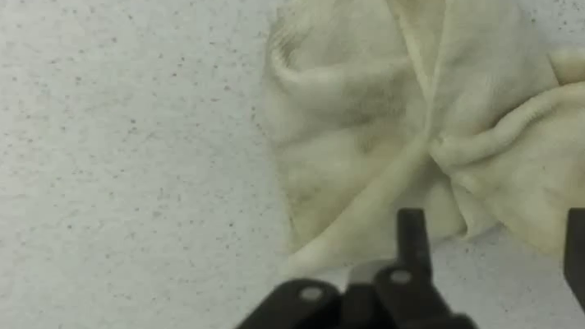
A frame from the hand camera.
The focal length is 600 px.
how far is it the counter at x=61, y=160 to the surface at x=94, y=9
8 centimeters

Tell me if the cloth at x=462, y=111 is beyond 57 centimeters from the camera. Return a boolean.
false

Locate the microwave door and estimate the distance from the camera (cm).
I'd need a view that shows the microwave door, and this one doesn't.

